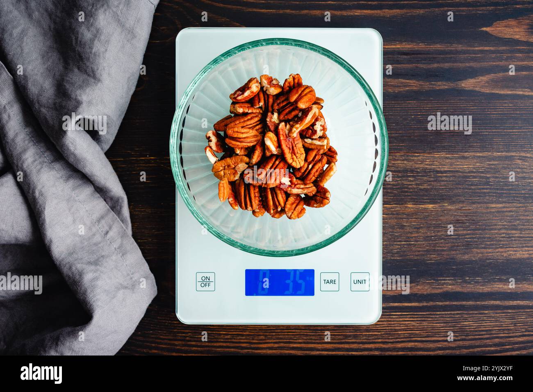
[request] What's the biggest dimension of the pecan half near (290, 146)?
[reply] 2.9 centimetres.
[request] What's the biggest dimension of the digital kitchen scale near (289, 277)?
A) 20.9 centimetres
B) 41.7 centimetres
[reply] A
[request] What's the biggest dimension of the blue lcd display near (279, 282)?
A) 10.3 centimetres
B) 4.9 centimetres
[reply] B
